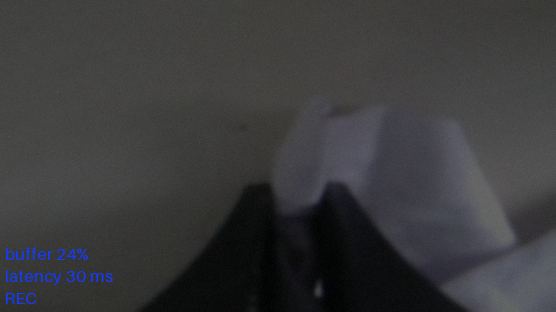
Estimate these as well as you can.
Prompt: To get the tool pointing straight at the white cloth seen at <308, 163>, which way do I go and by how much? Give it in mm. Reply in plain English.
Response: You'd go 3 mm to the right and 9 mm up.

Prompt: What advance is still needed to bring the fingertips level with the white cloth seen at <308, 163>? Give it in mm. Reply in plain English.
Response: About 12 mm along the axis.

